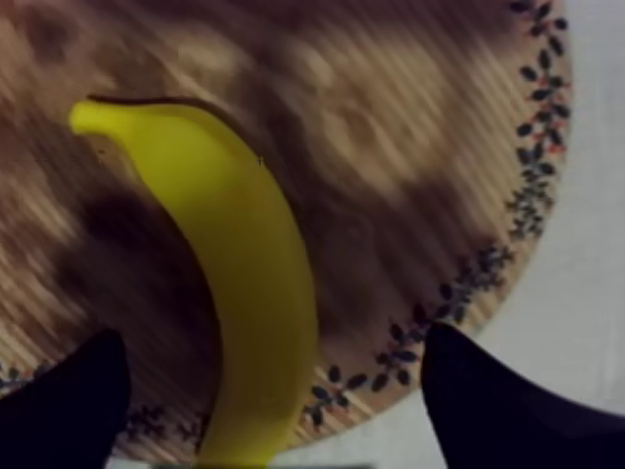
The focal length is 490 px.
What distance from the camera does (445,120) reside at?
16.5 cm

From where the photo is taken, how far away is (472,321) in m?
0.181

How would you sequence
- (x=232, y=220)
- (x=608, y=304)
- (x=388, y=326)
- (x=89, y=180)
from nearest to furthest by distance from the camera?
(x=232, y=220), (x=89, y=180), (x=388, y=326), (x=608, y=304)

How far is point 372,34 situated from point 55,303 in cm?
14.9

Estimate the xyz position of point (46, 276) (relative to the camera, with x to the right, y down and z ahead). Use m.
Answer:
(-0.096, 0.015, 0.157)

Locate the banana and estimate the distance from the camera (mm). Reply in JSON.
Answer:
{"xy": [248, 275], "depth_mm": 136}

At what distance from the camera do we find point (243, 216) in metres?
0.134

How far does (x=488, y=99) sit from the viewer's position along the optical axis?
16.4cm

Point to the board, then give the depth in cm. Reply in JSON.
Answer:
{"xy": [398, 137], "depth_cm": 16.5}

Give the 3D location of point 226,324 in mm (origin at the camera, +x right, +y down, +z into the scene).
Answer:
(-26, 27, 142)

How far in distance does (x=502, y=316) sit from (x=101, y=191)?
16.7 centimetres

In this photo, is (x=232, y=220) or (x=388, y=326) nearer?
(x=232, y=220)

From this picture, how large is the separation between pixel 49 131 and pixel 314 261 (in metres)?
0.105

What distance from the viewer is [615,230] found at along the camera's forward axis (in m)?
0.196

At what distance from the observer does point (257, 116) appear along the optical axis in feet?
0.520

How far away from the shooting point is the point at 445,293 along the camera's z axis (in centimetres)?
17.8

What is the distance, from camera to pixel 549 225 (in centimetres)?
18.8

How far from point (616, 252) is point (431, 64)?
0.130 meters
